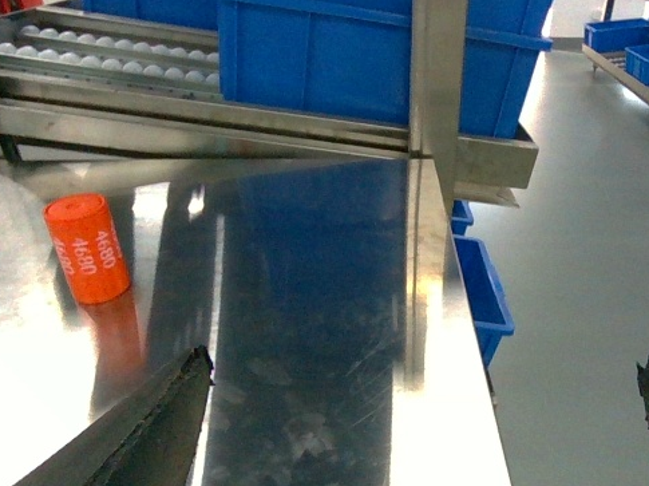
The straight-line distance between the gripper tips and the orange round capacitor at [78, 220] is 40 centimeters.
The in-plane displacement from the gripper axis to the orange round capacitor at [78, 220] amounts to 25 centimeters to the left and 12 centimeters down.
